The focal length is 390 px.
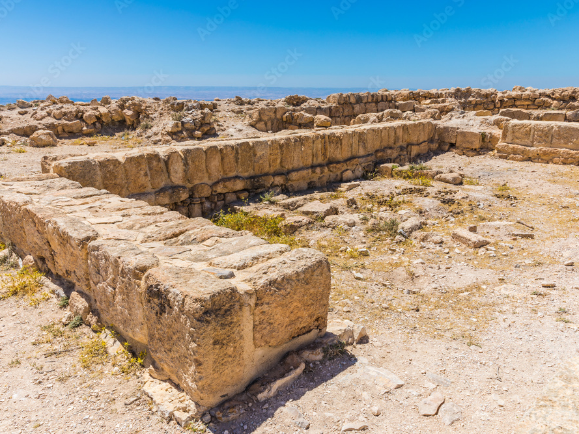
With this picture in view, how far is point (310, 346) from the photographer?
9.63 feet

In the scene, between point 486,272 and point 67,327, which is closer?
point 67,327

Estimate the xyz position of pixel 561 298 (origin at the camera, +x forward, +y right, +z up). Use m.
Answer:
(3.75, 2.66, -0.80)

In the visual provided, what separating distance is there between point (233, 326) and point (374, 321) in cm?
170

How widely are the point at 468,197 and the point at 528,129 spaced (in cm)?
366

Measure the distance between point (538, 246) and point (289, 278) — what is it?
4044mm

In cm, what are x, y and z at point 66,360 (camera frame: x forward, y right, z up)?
(289, -161, -104)

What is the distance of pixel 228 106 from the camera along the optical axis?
57.4ft

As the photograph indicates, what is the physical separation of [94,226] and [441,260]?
393 cm

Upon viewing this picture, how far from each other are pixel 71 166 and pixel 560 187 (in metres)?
8.46

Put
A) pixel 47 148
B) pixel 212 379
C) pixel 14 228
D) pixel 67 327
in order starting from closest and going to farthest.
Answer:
pixel 212 379
pixel 67 327
pixel 14 228
pixel 47 148

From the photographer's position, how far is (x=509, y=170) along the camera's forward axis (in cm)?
882

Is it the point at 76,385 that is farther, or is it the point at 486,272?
the point at 486,272

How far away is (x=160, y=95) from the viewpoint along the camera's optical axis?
18462mm

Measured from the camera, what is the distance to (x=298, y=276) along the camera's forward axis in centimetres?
272

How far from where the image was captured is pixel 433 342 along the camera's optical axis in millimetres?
3226

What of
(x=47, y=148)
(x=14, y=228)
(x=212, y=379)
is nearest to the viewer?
(x=212, y=379)

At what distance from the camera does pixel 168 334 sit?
243 centimetres

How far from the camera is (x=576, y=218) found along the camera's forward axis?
594cm

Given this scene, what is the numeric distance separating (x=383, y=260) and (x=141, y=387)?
10.7ft

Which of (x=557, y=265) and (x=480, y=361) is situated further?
(x=557, y=265)

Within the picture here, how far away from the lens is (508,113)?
13.6m

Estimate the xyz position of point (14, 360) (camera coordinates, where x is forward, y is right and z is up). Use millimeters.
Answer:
(2904, -1990, -1038)
